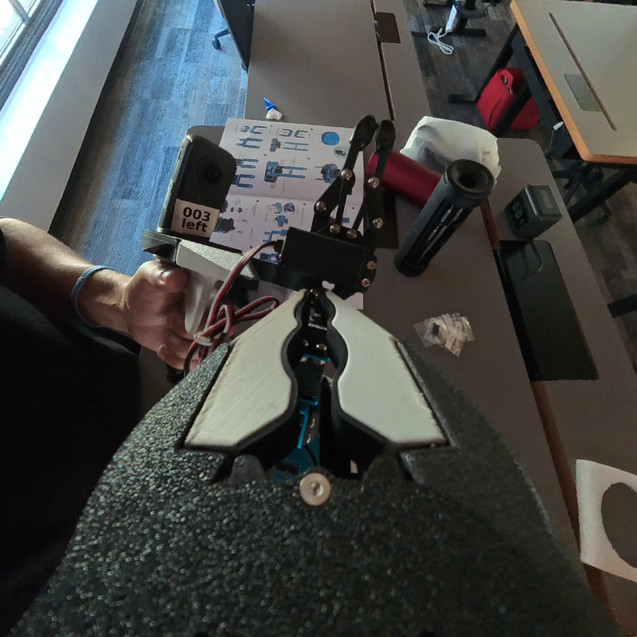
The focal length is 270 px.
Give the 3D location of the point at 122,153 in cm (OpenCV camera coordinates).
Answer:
(-138.7, -116.4, 188.9)

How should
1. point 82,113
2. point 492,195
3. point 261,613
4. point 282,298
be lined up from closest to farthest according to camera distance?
point 261,613 < point 282,298 < point 492,195 < point 82,113

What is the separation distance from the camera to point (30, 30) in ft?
5.638

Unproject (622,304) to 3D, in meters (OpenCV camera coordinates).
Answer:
(1.394, -0.066, 1.225)

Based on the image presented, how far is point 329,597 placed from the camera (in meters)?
0.039

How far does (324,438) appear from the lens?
103 millimetres

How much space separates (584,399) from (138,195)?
2.310m

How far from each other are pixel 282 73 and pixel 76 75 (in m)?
1.715

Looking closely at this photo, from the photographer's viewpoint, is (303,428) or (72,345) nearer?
(303,428)

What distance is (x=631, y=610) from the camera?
1.038ft

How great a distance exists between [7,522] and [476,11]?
3.899 metres

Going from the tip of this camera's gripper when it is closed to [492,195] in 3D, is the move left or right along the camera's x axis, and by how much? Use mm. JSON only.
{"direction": "right", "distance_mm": 346}

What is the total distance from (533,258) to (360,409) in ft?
1.890

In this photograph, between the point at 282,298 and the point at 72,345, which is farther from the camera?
the point at 72,345

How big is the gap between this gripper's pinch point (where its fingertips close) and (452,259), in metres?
0.410

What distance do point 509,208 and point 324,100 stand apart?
95.6cm

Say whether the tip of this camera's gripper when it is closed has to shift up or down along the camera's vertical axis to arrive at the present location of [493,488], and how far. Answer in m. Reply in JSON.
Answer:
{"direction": "down", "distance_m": 0.050}

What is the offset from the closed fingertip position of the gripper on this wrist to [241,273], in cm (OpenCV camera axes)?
(-3.9, -0.9, -1.3)

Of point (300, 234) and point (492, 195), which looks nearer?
point (300, 234)

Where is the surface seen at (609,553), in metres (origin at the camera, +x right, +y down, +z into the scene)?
(0.351, 0.283, 0.322)

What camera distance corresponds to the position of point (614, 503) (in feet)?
1.163

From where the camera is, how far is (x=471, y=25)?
107.39 inches

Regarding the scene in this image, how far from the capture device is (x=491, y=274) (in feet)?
1.534

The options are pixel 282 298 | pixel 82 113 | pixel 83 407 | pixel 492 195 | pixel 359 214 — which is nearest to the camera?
pixel 359 214

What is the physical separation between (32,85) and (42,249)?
2358 millimetres

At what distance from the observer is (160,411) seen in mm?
71

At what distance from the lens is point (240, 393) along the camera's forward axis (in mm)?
76
